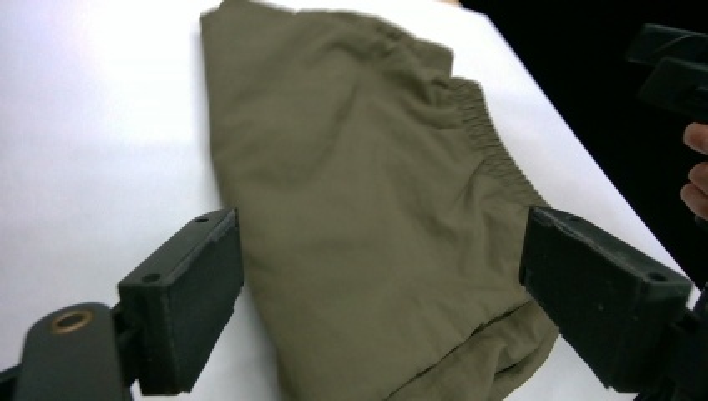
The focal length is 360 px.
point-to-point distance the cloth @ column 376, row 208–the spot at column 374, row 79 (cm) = 12.6
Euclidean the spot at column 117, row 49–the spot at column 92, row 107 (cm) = 5.1
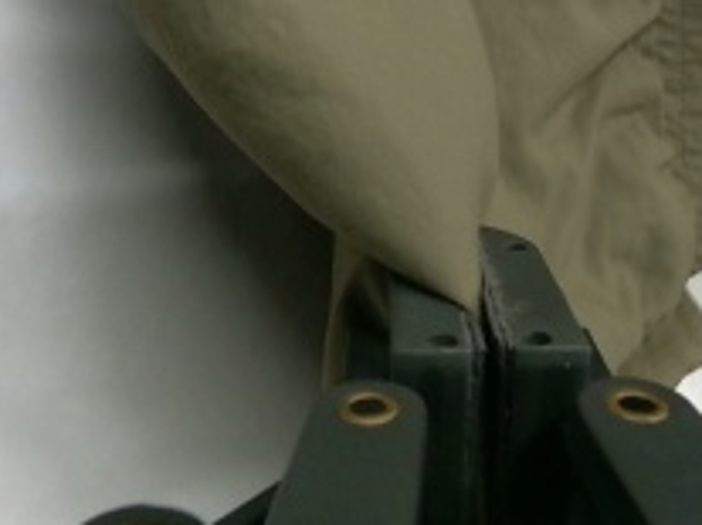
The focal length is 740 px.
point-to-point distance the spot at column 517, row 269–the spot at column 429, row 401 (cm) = 3.1
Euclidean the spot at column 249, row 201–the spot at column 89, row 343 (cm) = 6.2
